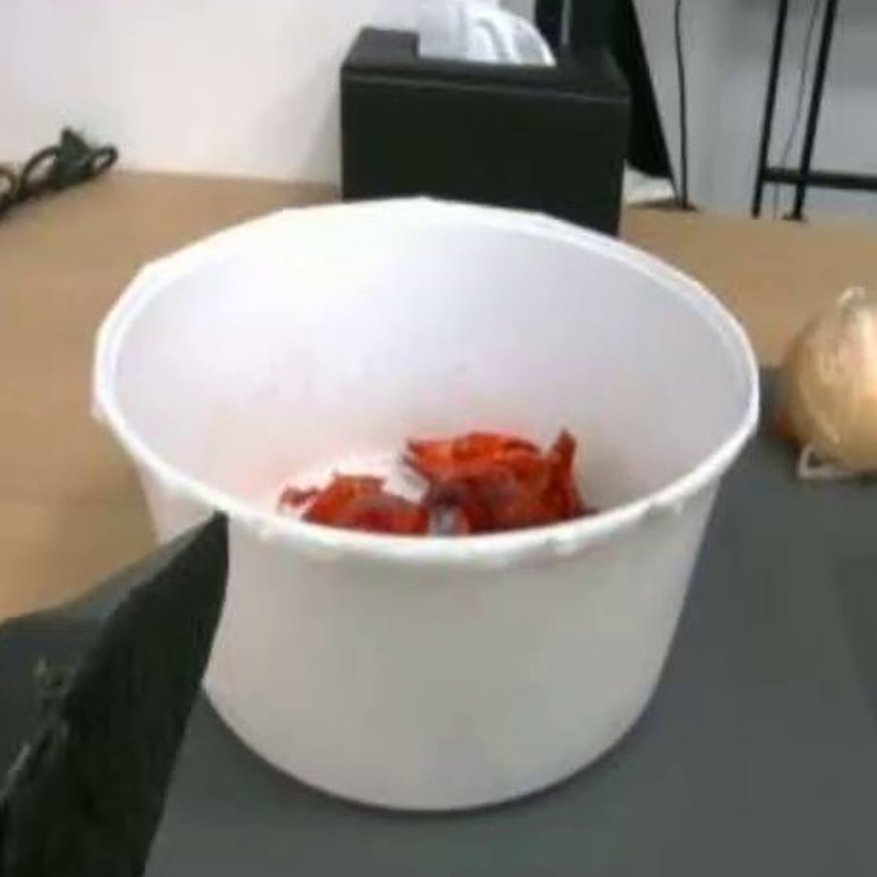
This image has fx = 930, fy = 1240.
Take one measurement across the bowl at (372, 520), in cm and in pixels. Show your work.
Actual size ≈ 21.6 cm
Opposite edges: (279, 768), (492, 207)
Size in pixels = √((492 - 279)² + (768 - 207)²) = 600 px
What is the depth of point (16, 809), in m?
0.08
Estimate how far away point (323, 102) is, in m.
0.77
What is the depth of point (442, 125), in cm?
64.6
